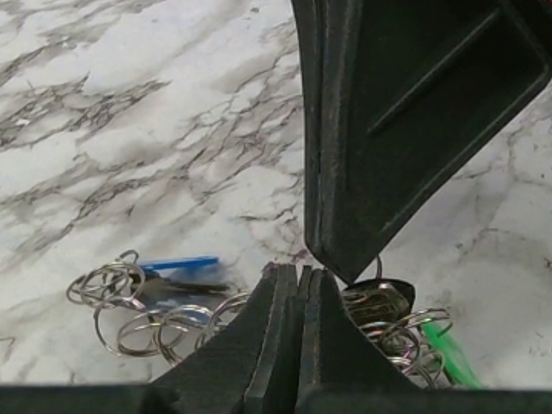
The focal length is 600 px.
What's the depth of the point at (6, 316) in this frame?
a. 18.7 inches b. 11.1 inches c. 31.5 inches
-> b
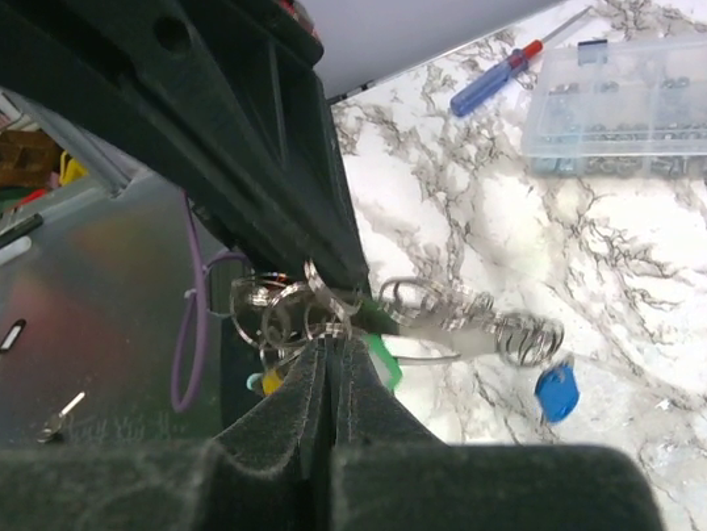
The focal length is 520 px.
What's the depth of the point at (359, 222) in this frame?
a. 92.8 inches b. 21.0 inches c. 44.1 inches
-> b
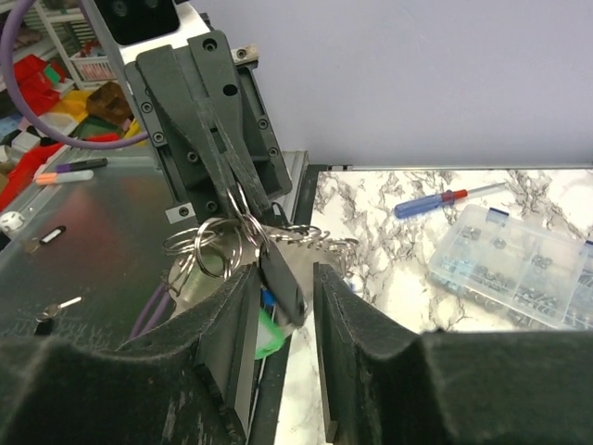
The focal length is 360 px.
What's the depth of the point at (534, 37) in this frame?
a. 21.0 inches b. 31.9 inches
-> a
